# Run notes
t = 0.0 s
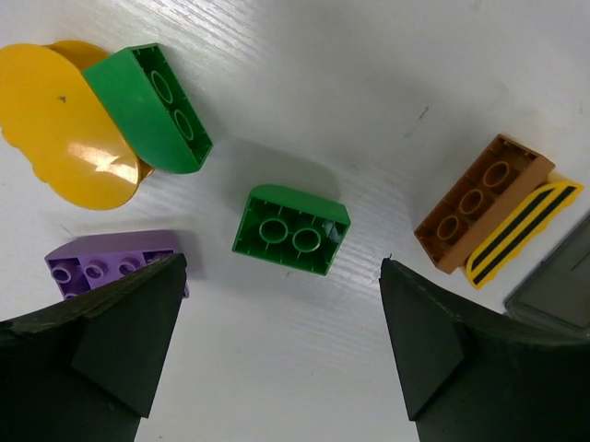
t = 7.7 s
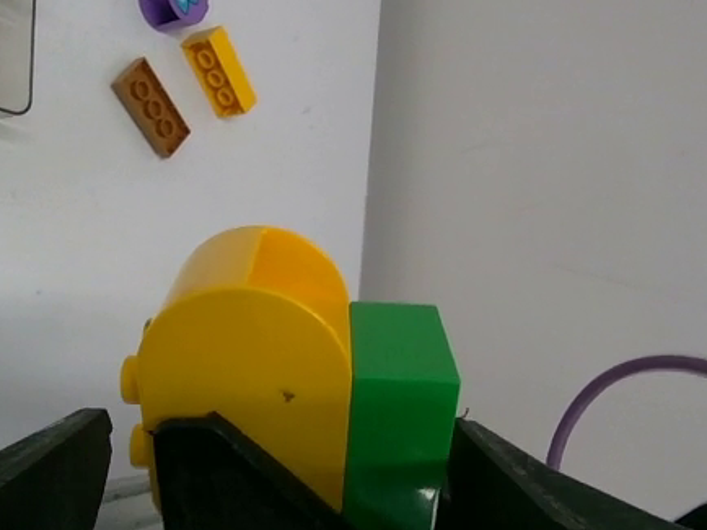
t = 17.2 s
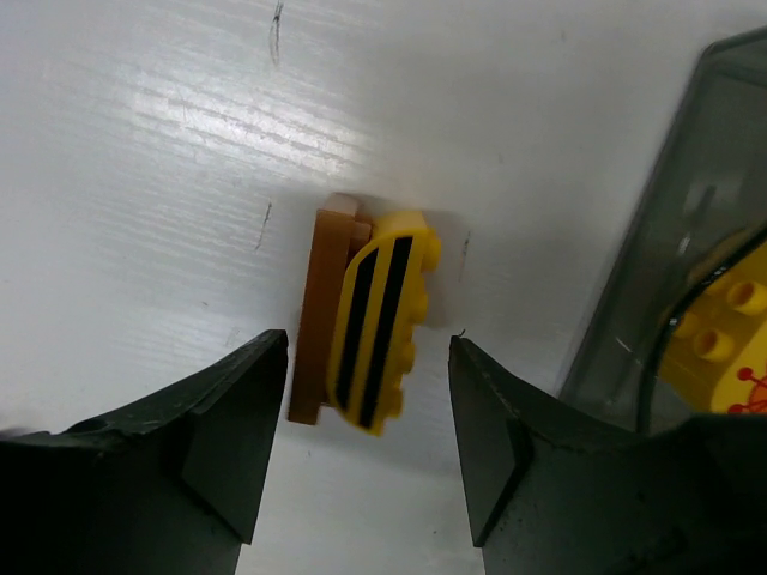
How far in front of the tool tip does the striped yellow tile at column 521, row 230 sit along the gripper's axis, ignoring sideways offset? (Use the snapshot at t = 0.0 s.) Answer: Approx. 18 millimeters.
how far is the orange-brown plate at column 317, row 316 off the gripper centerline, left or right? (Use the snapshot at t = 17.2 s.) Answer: Should be 11 millimeters left.
